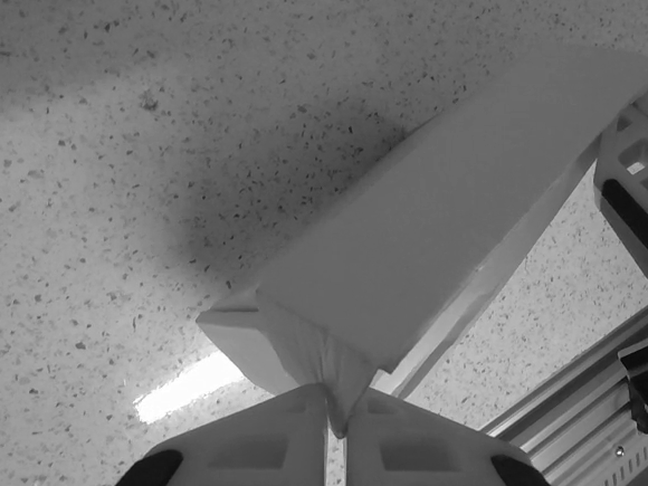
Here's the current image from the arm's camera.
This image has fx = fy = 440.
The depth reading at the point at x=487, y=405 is 317 millimeters.
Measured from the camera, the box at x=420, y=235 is 94 millimeters away.
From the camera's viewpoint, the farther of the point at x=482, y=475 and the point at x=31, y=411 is the point at x=31, y=411.
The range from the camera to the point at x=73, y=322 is 199 millimeters.
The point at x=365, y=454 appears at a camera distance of 63 millimeters.
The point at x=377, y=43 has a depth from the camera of 232 millimeters.
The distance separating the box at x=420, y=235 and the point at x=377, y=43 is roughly 173 millimeters.
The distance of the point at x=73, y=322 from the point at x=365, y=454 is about 183 millimeters.
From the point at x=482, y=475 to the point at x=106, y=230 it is 188 millimeters.
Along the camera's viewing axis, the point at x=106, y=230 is 198 millimeters out.
